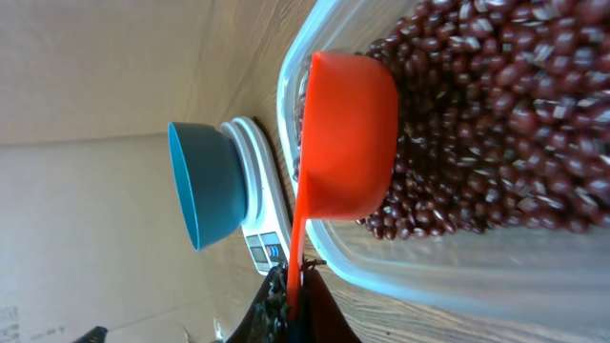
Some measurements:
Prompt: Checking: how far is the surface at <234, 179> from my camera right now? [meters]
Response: 0.355 m

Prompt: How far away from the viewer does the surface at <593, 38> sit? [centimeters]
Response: 8.1 cm

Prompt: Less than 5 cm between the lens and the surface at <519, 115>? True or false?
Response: False

